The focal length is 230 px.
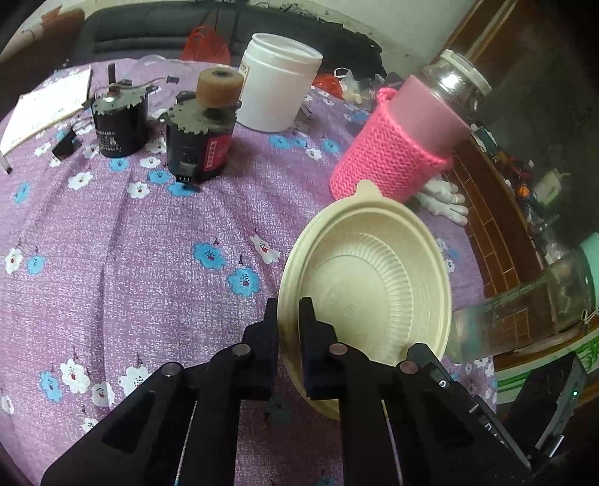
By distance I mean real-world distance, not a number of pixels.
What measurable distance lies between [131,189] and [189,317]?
115 millimetres

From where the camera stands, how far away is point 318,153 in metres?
0.259

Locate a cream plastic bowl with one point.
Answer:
[374,283]

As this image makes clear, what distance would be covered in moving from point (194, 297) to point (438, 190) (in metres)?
0.346

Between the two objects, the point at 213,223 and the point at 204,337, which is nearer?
the point at 204,337

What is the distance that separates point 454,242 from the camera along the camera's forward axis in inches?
10.85

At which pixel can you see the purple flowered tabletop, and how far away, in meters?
(131, 243), 0.136 meters

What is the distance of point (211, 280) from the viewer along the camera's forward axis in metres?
0.146

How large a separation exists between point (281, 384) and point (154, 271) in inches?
4.39

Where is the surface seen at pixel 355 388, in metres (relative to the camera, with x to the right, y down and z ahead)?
(0.020, 0.043, 0.058)

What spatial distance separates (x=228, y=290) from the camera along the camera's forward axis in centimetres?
14.7

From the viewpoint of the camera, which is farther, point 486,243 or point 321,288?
point 486,243

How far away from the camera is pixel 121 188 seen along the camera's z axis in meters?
0.151

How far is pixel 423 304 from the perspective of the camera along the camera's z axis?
0.536 feet

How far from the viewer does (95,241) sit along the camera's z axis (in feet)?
0.408

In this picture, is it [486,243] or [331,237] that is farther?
[486,243]

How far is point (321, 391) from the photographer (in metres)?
0.065

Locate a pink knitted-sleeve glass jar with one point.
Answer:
(404, 149)

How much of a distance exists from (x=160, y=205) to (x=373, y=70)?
4.350 ft

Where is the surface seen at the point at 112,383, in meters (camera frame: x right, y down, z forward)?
(-0.106, 0.084, 0.090)
